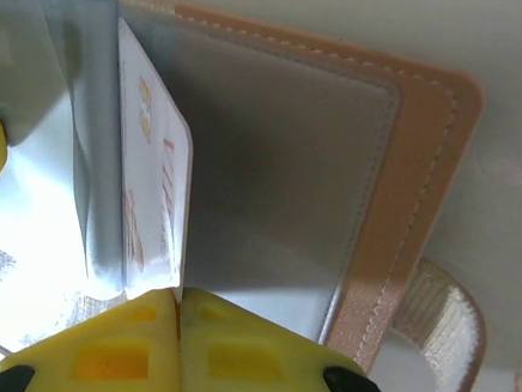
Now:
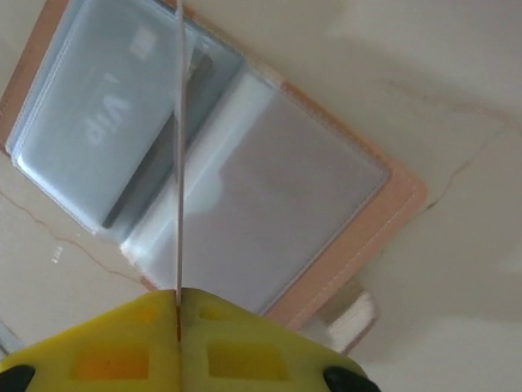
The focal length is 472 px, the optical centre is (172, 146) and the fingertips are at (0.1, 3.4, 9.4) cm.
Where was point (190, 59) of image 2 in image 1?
[51, 38]
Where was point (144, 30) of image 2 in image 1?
out of view
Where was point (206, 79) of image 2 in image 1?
[86, 54]
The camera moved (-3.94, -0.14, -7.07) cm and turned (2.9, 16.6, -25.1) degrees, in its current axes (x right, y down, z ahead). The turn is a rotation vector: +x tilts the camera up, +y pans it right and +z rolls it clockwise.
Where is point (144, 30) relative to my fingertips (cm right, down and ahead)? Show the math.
Match in image 1: out of view, so can't triangulate
Depth by eye ~ 17.3 cm
Right of the camera = (x - centre x) * depth / focal length = (144 - 172) * 17.3 / 472 = -1.0 cm
Down from the camera = (y - centre y) * depth / focal length = (30 - 146) * 17.3 / 472 = -4.3 cm
Offset = (right, down, depth) - fingertips = (-1.0, -4.3, 17.3) - (0.1, 3.4, 9.4) = (-1.1, -7.7, 7.9) cm
Between the fingers? no
